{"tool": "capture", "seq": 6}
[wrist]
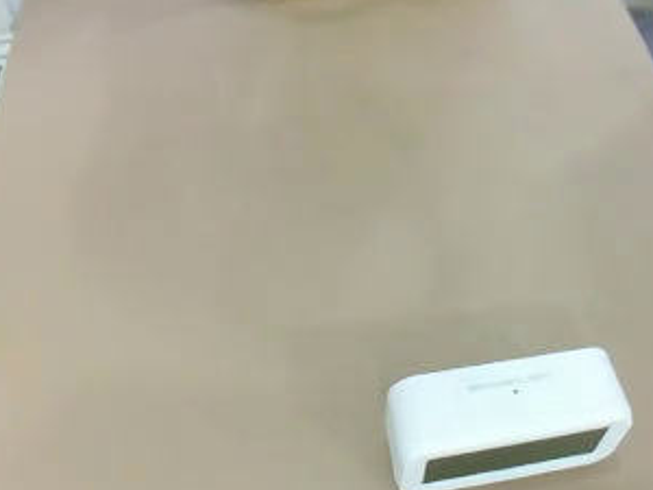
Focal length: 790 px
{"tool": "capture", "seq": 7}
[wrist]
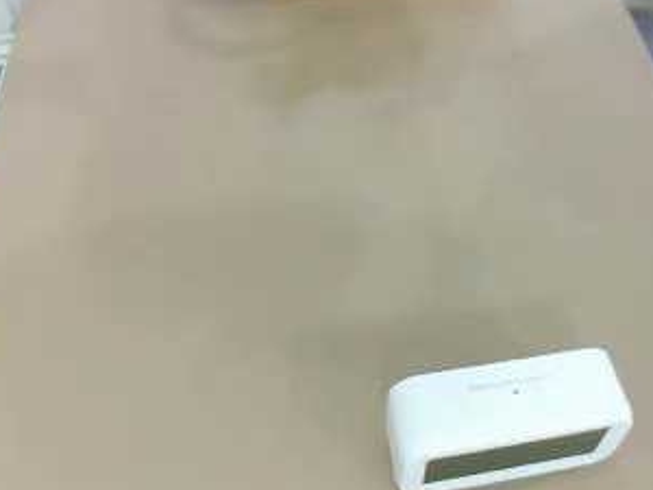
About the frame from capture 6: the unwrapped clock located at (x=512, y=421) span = 5.4 inches
